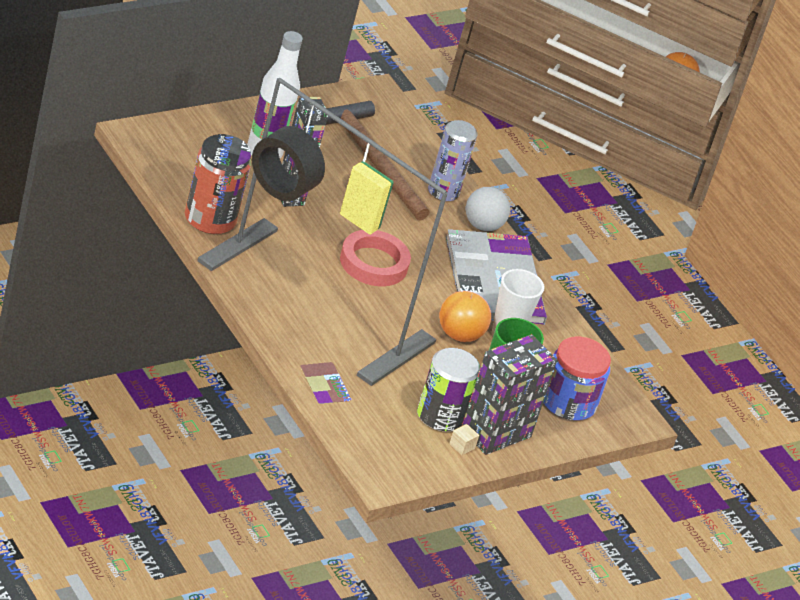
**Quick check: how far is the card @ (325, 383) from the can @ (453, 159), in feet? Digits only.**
1.7

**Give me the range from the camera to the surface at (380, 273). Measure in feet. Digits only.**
17.3

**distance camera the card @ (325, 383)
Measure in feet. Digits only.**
16.7

